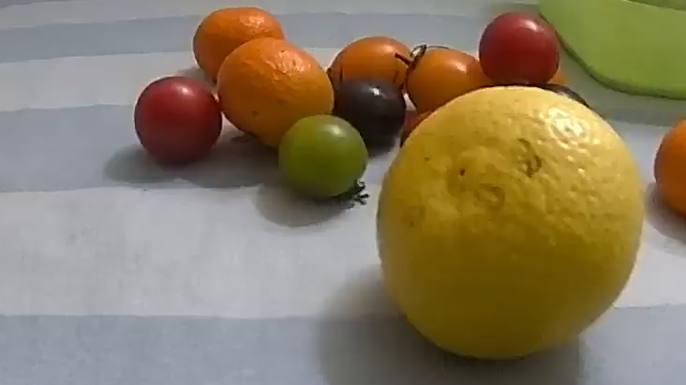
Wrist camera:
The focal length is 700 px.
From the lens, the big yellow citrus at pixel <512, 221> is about 13 cm away.
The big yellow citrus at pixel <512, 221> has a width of 6 cm.
